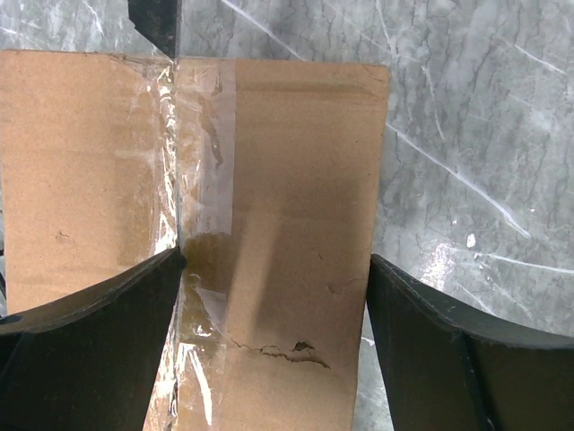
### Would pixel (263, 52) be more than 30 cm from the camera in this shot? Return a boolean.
false

